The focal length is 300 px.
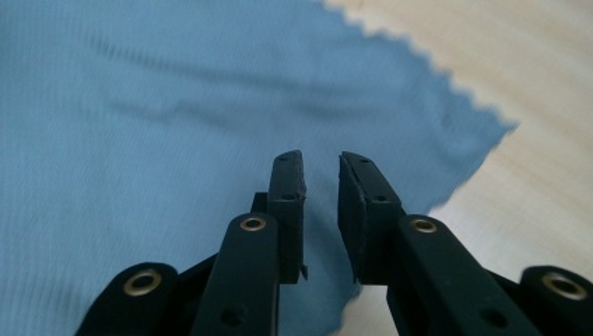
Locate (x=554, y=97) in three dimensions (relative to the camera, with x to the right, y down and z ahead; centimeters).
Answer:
(12.8, -3.5, 14.8)

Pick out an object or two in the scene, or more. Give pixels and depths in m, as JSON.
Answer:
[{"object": "cloth", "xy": [174, 105], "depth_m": 0.138}]

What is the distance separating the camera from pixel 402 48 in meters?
0.155

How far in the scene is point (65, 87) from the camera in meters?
0.140

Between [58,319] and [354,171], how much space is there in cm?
11.5

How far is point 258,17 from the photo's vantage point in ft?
0.523

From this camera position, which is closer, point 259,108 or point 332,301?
point 332,301

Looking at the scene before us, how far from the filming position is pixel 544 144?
13.8cm

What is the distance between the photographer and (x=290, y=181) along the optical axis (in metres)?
0.084

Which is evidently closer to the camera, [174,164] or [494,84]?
[174,164]

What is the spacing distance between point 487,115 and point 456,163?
0.032 metres

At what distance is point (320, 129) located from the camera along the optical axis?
128mm

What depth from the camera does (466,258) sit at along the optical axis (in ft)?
0.199

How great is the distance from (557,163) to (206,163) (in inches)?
6.13

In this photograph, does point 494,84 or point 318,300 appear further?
point 494,84

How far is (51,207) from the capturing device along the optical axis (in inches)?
4.65

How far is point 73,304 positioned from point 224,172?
0.233 feet

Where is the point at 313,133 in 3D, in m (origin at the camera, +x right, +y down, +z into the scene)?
(0.008, -0.015, 0.126)
